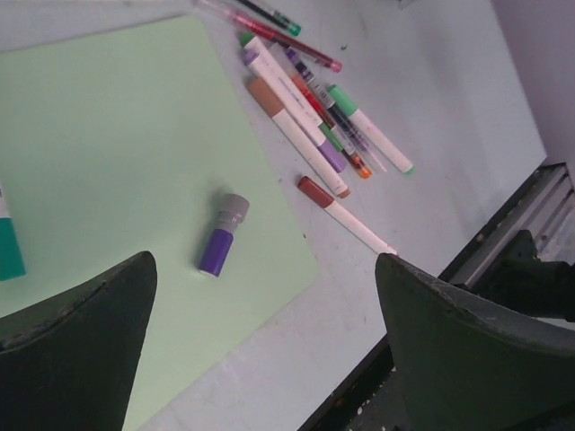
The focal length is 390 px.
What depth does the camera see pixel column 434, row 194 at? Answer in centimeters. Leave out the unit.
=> 42.9
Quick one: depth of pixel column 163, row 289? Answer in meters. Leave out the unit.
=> 0.236
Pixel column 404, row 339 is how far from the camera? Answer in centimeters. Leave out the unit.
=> 12.0
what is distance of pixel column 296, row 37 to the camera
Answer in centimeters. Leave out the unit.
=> 33.7
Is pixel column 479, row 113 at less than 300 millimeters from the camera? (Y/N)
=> N
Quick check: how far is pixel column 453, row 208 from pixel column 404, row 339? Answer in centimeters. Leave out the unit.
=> 36.2
